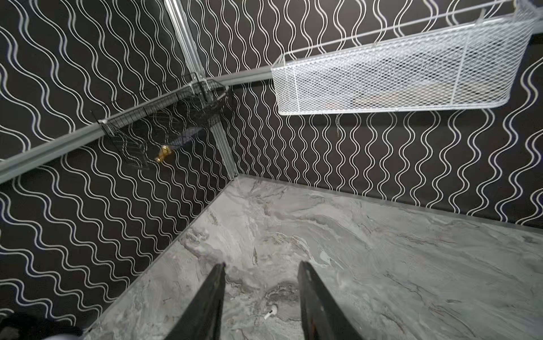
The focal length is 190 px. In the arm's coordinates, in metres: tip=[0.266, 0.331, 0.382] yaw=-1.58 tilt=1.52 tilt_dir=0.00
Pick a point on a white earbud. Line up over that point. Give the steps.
White earbud: at (271, 312)
Where the gripper would land: below the picture
Gap right in the picture ≈ -0.062 m
Gap up in the picture ≈ 0.148 m
Picture right, in the arm's axes = (cos(yaw), sin(yaw)) = (cos(-1.58), sin(-1.58)) = (-0.009, -1.000)
Picture up, in the arm's axes = (-sin(yaw), cos(yaw)) = (1.000, -0.009)
Move = gap right · picture right + gap up · picture up = -0.062 · (-0.009, -1.000) + 0.148 · (1.000, -0.009) = (0.149, 0.061) m
Goal = tip + move = (0.266, 0.331) + (0.149, 0.061) = (0.415, 0.392) m
Length of the move = √(0.149² + 0.061²) = 0.161 m
Lined up already (within 0.02 m)? 0.161 ≥ 0.02, so no
